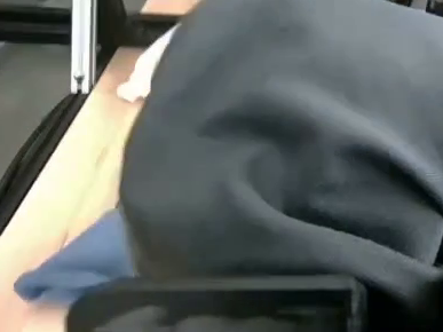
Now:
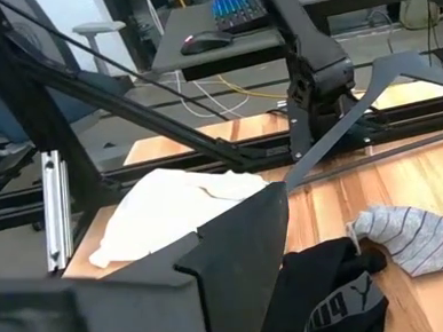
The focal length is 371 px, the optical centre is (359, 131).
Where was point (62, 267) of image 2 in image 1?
[85, 92]
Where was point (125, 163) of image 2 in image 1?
[142, 10]
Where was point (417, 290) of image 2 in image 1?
hidden
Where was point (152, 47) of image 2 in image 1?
out of view
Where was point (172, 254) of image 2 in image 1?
on the gripper
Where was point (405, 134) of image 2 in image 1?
hidden
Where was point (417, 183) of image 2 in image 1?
hidden
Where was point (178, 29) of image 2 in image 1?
out of view
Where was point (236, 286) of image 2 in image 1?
on the gripper
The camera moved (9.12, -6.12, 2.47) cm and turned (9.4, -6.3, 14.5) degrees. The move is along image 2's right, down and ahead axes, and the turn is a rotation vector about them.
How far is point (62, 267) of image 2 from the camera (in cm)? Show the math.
Same point in image 1: (85, 92)
Lens distortion: too large to triangulate
Depth by eye ≈ 45.2 cm
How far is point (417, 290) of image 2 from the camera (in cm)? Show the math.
Same point in image 1: hidden, so can't triangulate
Depth by eye ≈ 37.0 cm
